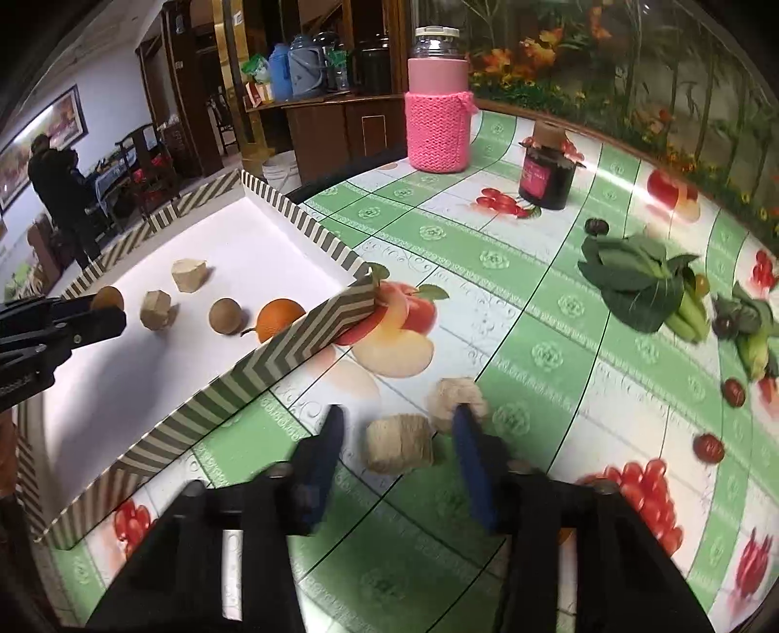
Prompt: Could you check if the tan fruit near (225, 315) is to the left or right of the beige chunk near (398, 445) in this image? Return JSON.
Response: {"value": "left"}

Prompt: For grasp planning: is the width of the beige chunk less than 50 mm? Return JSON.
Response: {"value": true}

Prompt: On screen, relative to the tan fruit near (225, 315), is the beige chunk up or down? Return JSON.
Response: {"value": "down"}

